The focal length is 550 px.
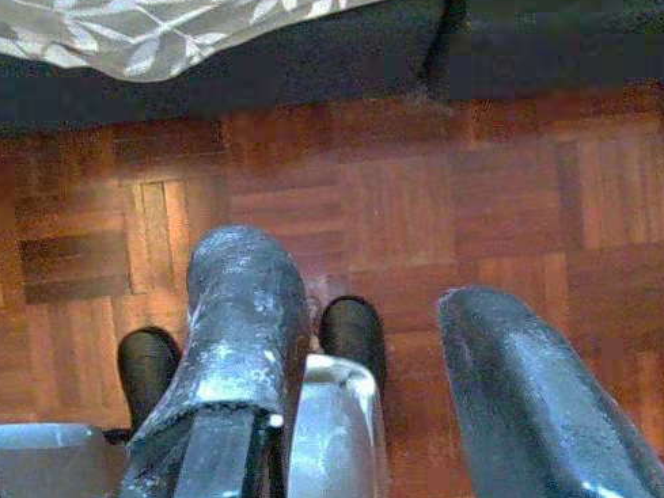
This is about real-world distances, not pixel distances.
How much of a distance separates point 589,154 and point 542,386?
0.693m

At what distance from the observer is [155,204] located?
684mm

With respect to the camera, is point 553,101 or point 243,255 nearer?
point 243,255

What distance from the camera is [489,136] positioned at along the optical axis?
26.57 inches

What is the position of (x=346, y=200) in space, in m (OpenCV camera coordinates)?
(0.017, -0.060, 0.678)

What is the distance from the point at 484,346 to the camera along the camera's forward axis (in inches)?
3.06

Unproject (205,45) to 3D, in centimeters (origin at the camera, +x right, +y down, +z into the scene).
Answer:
(-8.9, -14.2, 38.7)

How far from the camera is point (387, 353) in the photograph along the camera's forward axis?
68.1 cm

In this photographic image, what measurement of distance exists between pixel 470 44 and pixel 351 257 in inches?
11.91

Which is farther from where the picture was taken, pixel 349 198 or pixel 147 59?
pixel 349 198

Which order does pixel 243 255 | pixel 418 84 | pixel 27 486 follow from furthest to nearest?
1. pixel 418 84
2. pixel 27 486
3. pixel 243 255

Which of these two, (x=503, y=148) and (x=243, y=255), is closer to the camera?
(x=243, y=255)

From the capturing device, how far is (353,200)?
2.223ft

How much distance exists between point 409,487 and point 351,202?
0.368 meters

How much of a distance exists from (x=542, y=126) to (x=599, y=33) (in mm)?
223

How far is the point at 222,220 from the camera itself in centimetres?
68.1

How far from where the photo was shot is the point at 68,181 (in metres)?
0.688

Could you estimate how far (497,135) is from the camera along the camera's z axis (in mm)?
674

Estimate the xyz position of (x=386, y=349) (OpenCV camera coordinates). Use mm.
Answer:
(67, 129, 681)

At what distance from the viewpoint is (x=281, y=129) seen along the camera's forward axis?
67.8 centimetres

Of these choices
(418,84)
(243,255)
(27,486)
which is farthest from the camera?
(418,84)

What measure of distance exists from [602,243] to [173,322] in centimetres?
55.3

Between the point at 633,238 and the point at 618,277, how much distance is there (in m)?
0.054
